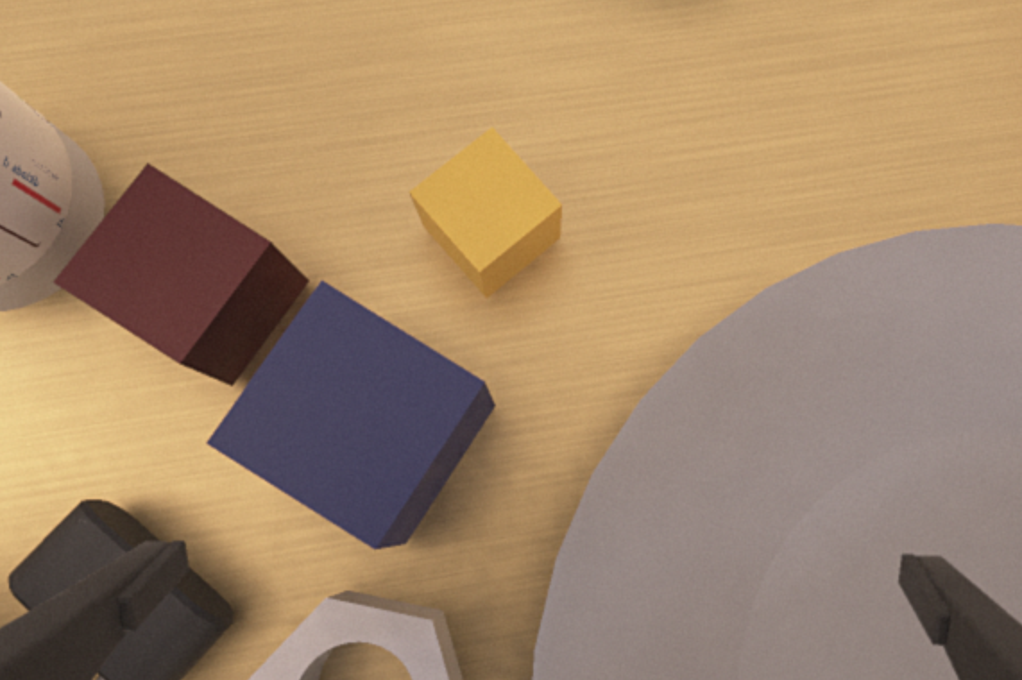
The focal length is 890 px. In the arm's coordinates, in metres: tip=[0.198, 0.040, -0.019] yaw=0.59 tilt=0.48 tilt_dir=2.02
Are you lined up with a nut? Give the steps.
Nut: at (373, 621)
Going straight down, the gripper lands at: (544, 545)
Gap right in the picture ≈ -0.034 m
Gap up in the picture ≈ -0.015 m
Picture right, in the arm's axes = (cos(yaw), sin(yaw)) = (cos(0.59), sin(0.59)) = (0.831, 0.556)
Picture up, in the arm's axes = (-sin(yaw), cos(yaw)) = (-0.556, 0.831)
Move = gap right × picture right + gap up × picture up = -0.034 × (0.831, 0.556) + (-0.015) × (-0.556, 0.831) = (-0.020, -0.031) m
Goal = tip + move = (0.198, 0.040) + (-0.020, -0.031) = (0.178, 0.009) m
Distance to move = √((-0.020)² + (-0.031)²) = 0.037 m
Lined up (within 0.02 m)? 0.037 ≥ 0.02, so no
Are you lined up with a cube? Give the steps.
Cube: at (355, 419)
Going straight down, the gripper lands at: (544, 545)
Gap right in the picture ≈ -0.037 m
Gap up in the picture ≈ 0.025 m
Picture right, in the arm's axes = (cos(yaw), sin(yaw)) = (cos(0.59), sin(0.59)) = (0.831, 0.556)
Picture up, in the arm's axes = (-sin(yaw), cos(yaw)) = (-0.556, 0.831)
Move = gap right × picture right + gap up × picture up = -0.037 × (0.831, 0.556) + 0.025 × (-0.556, 0.831) = (-0.045, 0.000) m
Goal = tip + move = (0.198, 0.040) + (-0.045, 0.000) = (0.153, 0.040) m
Distance to move = √((-0.045)² + 0.000²) = 0.045 m
Lined up (within 0.02 m)? 0.045 ≥ 0.02, so no
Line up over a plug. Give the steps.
Plug: at (156, 639)
Going straight down, the gripper lands at: (544, 545)
Gap right in the picture ≈ -0.078 m
Gap up in the picture ≈ -0.019 m
Picture right, in the arm's axes = (cos(yaw), sin(yaw)) = (cos(0.59), sin(0.59)) = (0.831, 0.556)
Picture up, in the arm's axes = (-sin(yaw), cos(yaw)) = (-0.556, 0.831)
Move = gap right × picture right + gap up × picture up = -0.078 × (0.831, 0.556) + (-0.019) × (-0.556, 0.831) = (-0.054, -0.059) m
Goal = tip + move = (0.198, 0.040) + (-0.054, -0.059) = (0.144, -0.019) m
Distance to move = √((-0.054)² + (-0.059)²) = 0.080 m
Already lined up (within 0.02 m)? 0.080 ≥ 0.02, so no
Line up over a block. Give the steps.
Block: at (185, 276)
Going straight down, the gripper lands at: (544, 545)
Gap right in the picture ≈ -0.075 m
Gap up in the picture ≈ 0.054 m
Picture right, in the arm's axes = (cos(yaw), sin(yaw)) = (cos(0.59), sin(0.59)) = (0.831, 0.556)
Picture up, in the arm's axes = (-sin(yaw), cos(yaw)) = (-0.556, 0.831)
Move = gap right × picture right + gap up × picture up = -0.075 × (0.831, 0.556) + 0.054 × (-0.556, 0.831) = (-0.092, 0.003) m
Goal = tip + move = (0.198, 0.040) + (-0.092, 0.003) = (0.106, 0.043) m
Distance to move = √((-0.092)² + 0.003²) = 0.092 m
Already lined up (within 0.02 m)? 0.092 ≥ 0.02, so no
